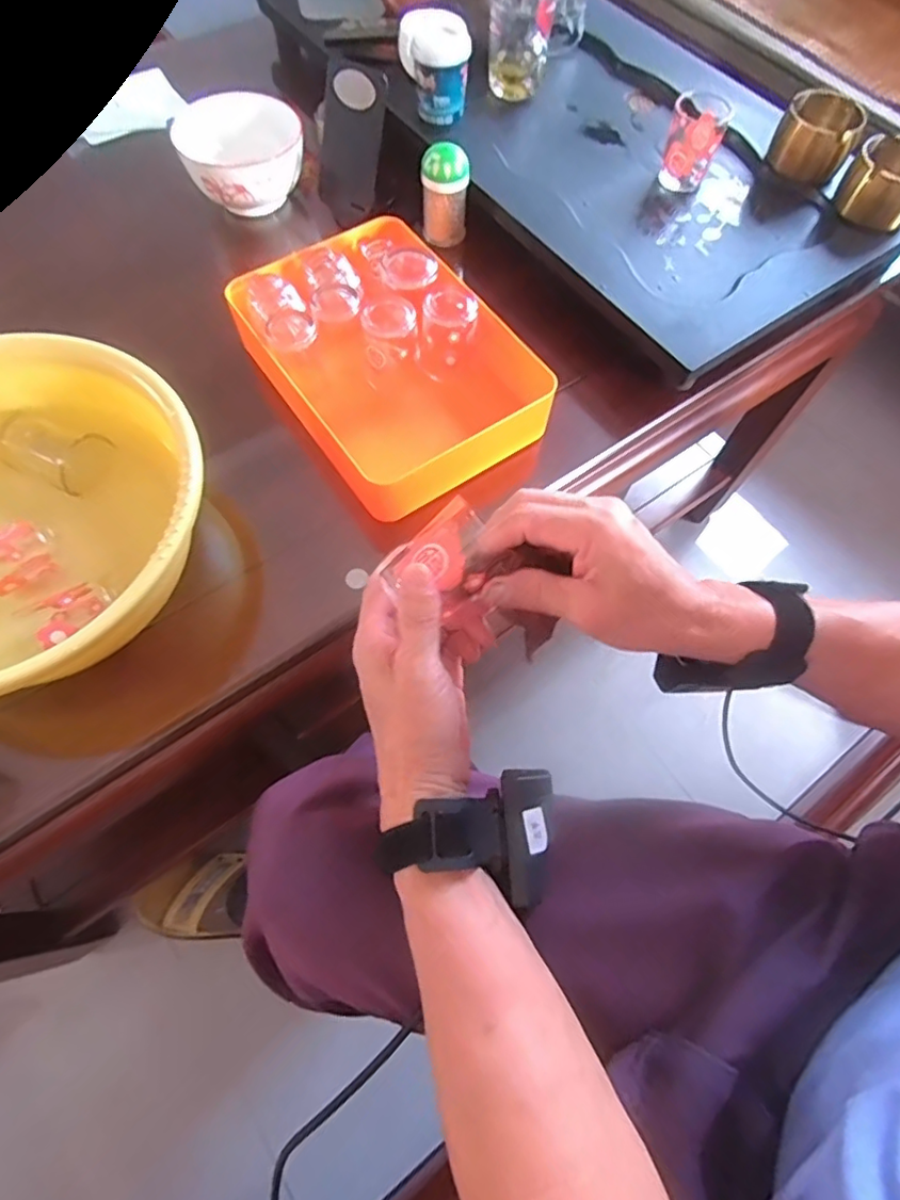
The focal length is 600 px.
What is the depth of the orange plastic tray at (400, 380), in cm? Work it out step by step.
Edges: (305, 247), (478, 477)
Physical size ≈ 27.3 cm
Apparent size = √((478 - 305)² + (477 - 247)²) = 288 px
Depth = focal length × physical size / apparent size = 600 × 27.3 / 288 = 56.9 cm
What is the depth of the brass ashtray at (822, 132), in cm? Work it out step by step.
Edges: (839, 93), (794, 183)
Physical size ≈ 10.5 cm
Apparent size = √((839 - 794)² + (183 - 93)²) = 101 px
Depth = focal length × physical size / apparent size = 600 × 10.5 / 101 = 62.4 cm
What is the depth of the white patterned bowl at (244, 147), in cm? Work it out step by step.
Edges: (170, 139), (303, 139)
Physical size ≈ 14.7 cm
Apparent size = 303 - 170 = 133 px
Depth = focal length × physical size / apparent size = 600 × 14.7 / 133 = 66.3 cm
